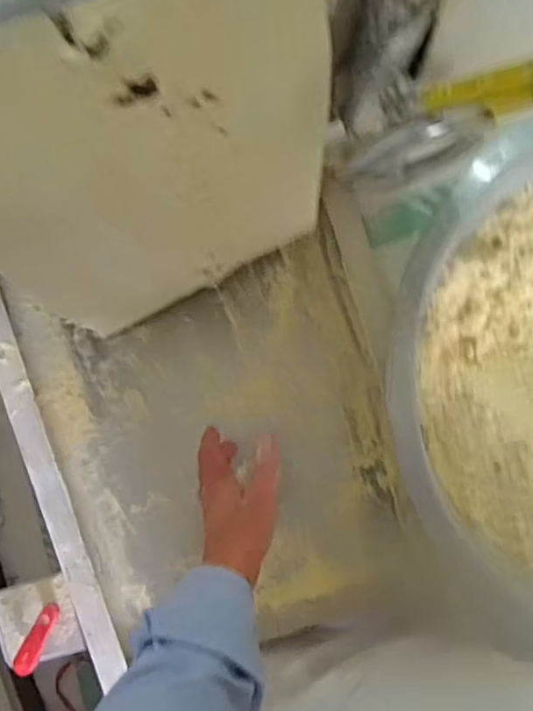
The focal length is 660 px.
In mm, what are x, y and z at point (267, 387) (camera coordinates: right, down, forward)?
(1, 41, 798)

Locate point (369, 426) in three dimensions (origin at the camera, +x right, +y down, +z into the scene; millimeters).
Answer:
(123, 88, 796)

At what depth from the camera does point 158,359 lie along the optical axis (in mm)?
793

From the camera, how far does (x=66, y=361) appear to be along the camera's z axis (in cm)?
78.2

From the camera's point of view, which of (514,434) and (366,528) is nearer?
(514,434)

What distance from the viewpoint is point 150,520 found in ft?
2.51

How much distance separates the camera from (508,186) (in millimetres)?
703

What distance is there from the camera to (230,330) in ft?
2.62

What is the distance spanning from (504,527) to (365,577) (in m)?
0.17

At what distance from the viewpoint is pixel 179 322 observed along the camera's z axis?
798 millimetres

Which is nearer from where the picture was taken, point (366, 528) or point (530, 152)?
point (530, 152)

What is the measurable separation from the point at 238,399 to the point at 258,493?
299 millimetres

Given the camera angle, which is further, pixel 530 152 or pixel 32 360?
pixel 32 360

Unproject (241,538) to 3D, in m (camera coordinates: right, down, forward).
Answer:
(-0.019, 0.141, 0.489)

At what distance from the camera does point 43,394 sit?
0.78 meters

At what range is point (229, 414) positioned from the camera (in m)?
0.79

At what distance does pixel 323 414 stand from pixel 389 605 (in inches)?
9.42

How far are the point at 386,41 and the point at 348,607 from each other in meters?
0.58

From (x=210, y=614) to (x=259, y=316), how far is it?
41.4 cm

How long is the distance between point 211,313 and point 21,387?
23.5 cm

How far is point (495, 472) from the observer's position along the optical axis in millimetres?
706
